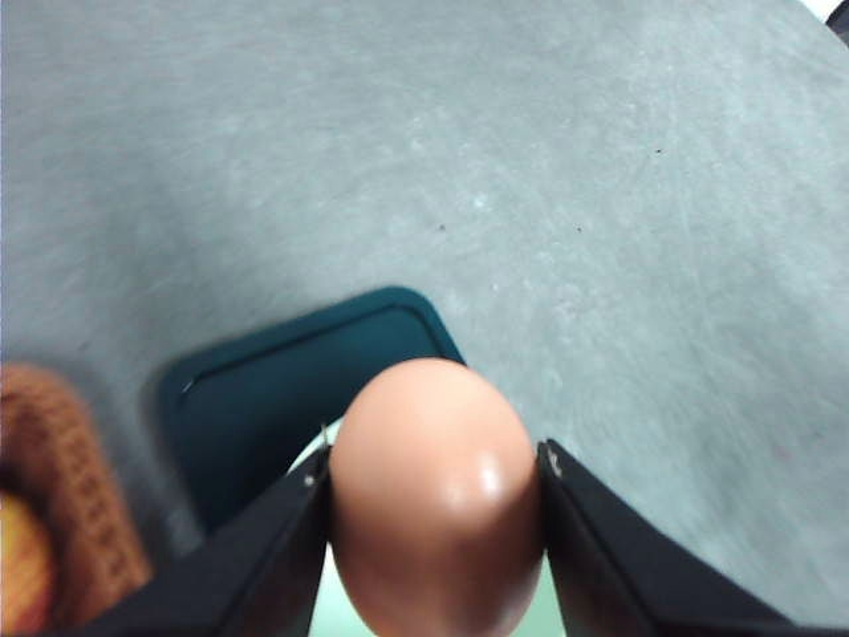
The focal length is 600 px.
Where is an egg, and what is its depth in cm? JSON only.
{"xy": [438, 523], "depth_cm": 9.9}
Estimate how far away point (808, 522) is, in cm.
39.0
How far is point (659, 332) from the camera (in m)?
0.429
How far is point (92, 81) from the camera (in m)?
0.395
